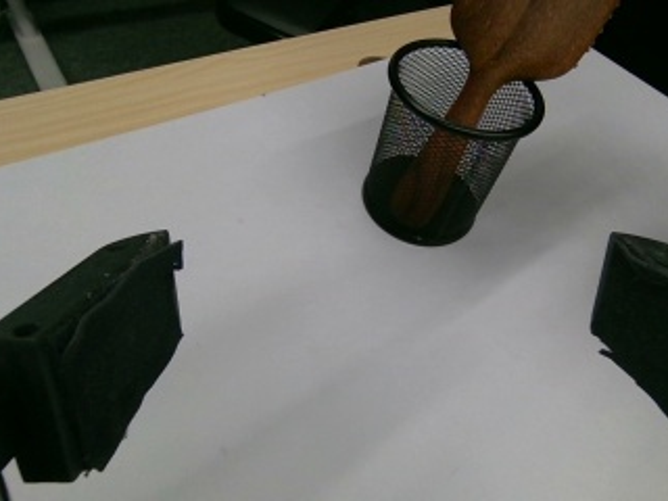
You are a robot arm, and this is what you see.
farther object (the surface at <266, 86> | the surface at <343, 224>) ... The surface at <266, 86>.
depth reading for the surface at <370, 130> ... 367 mm.
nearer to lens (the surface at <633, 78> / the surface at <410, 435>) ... The surface at <410, 435>.
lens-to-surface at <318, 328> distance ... 258 mm.
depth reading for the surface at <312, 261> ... 284 mm.
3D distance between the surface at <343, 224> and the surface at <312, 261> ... 38 mm.
